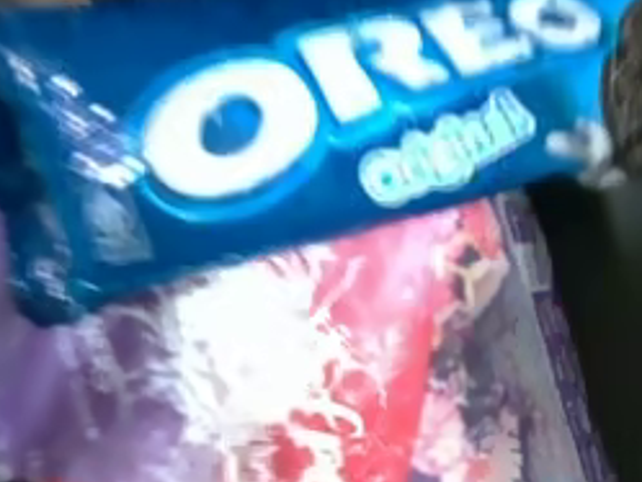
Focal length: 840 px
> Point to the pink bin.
The camera can't see the pink bin from here.
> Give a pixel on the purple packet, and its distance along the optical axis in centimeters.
(x=315, y=444), 16.1cm
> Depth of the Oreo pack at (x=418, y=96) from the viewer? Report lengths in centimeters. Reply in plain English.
14.6cm from the camera.
